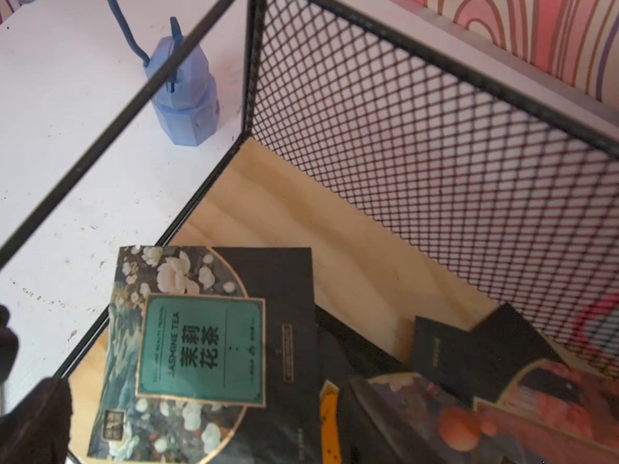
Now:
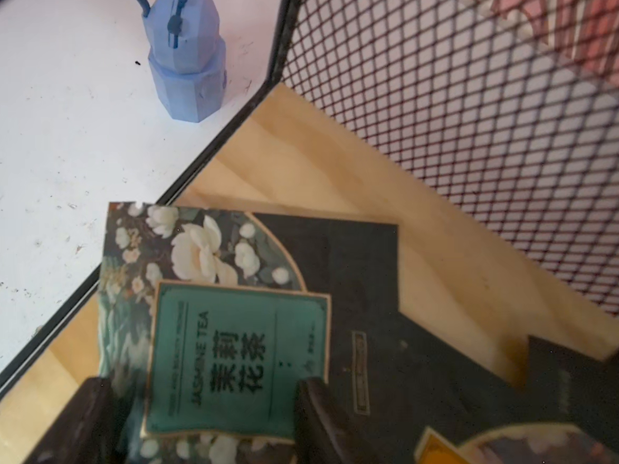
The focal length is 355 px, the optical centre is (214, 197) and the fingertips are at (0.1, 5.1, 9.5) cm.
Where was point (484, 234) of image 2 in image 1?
[397, 241]
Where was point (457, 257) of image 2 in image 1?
[379, 259]
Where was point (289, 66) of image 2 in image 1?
[255, 127]
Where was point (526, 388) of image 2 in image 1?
[411, 352]
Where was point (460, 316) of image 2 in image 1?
[380, 303]
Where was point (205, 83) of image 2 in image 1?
[199, 115]
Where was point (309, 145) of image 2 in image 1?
[272, 184]
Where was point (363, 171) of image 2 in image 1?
[312, 201]
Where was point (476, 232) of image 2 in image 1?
[391, 240]
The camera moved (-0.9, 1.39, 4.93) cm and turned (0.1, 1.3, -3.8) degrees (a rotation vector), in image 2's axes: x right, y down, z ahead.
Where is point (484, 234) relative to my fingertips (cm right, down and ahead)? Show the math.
Match in image 1: (397, 241)
Lens distortion: small
Without the rotation = (397, 241) rotated by (-0.1, -1.3, 3.8) degrees = (384, 253)
Shift in x = 384 − 484 = -100 px
Pixels from centre = 384 − 214 = 170 px
Depth = (focal length × move right − pixels from centre × move ahead) / shift = (355 × (-0.9) − 170 × 4.93) / (-100) = (-319.5 − 838.1) / (-100) = -1157.6 / (-100) = 11.6 cm
Right of the camera = (x − centre x) × depth / focal length = (484 − 214) × 11.6 / 355 = 8.8 cm
Down from the camera = (y − centre y) × depth / focal length = (234 − 197) × 11.6 / 355 = 1.2 cm
Offset = (right, down, depth) − fingertips = (8.8, 1.2, 11.6) − (0.1, 5.1, 9.5) = (8.7, -3.9, 2.1) cm
Between the fingers? no
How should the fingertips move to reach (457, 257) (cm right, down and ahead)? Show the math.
Match in image 1: (379, 259)
Lens distortion: small
Without the rotation = (379, 259) rotated by (-0.1, -1.3, 3.8) degrees = (365, 269)
Shift in x = 365 − 457 = -92 px
Pixels from centre = 365 − 214 = 151 px
Depth = (focal length × move right − pixels from centre × move ahead) / shift = (355 × (-0.9) − 151 × 4.93) / (-92) = (-319.5 − 744.43) / (-92) = -1063.93 / (-92) = 11.6 cm
Right of the camera = (x − centre x) × depth / focal length = (457 − 214) × 11.6 / 355 = 7.9 cm
Down from the camera = (y − centre y) × depth / focal length = (257 − 197) × 11.6 / 355 = 2.0 cm
Offset = (right, down, depth) − fingertips = (7.9, 2.0, 11.6) − (0.1, 5.1, 9.5) = (7.8, -3.1, 2.1) cm
Between the fingers? no
